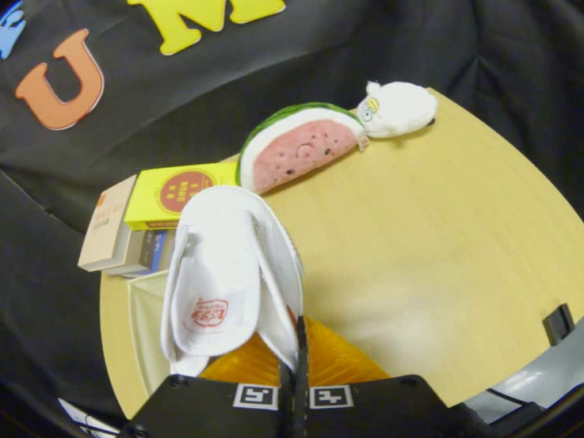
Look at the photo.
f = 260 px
Any watermelon plush in view? Reply YES or NO.
YES

Point to the yellow carton, then give the depth in meters. If it isn't there, say "n/a".
[173, 193], 0.51m

Find a wooden table and give the pixel. If it isn't there, say "n/a".
[438, 249]

Give the pixel coordinates of the white plush toy. If it isn't there, say "n/a".
[398, 108]

